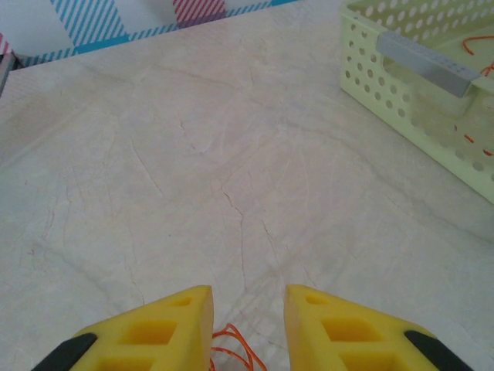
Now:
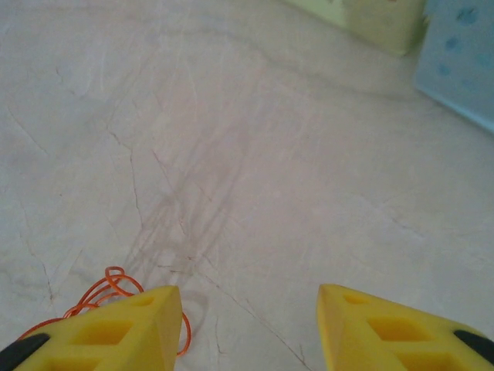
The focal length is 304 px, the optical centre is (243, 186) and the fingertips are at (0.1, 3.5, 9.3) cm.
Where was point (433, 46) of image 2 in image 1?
out of view
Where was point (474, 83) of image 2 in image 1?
out of view
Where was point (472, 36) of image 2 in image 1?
out of view
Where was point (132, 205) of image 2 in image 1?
[237, 267]
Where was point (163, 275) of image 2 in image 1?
[261, 343]
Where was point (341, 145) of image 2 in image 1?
[442, 272]
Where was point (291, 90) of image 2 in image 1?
[396, 207]
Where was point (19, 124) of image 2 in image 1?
[140, 159]
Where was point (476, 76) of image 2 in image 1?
out of view
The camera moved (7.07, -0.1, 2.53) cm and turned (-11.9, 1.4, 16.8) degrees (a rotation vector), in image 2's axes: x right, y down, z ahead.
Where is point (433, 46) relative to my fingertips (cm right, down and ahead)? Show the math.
Same point in image 1: out of view, so can't triangulate
Depth by eye: about 14.5 cm
Right of the camera = (x - centre x) * depth / focal length = (433 - 243) * 14.5 / 304 = 9.1 cm
Down from the camera = (y - centre y) * depth / focal length = (46 - 186) * 14.5 / 304 = -6.7 cm
From the fingertips = (right, down, depth) - fingertips = (9.1, -6.7, 14.5) - (0.1, 3.5, 9.3) = (9.0, -10.2, 5.2) cm
If I closed now, would that point be between the fingertips? no
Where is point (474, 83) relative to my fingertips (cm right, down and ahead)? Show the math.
Same point in image 1: out of view, so can't triangulate
Depth by eye: about 14.0 cm
Right of the camera: about 10.8 cm
Down from the camera: about -4.8 cm
From the fingertips = (right, down, depth) - fingertips = (10.8, -4.8, 14.0) - (0.1, 3.5, 9.3) = (10.7, -8.3, 4.7) cm
If I closed now, would that point be between the fingertips? no
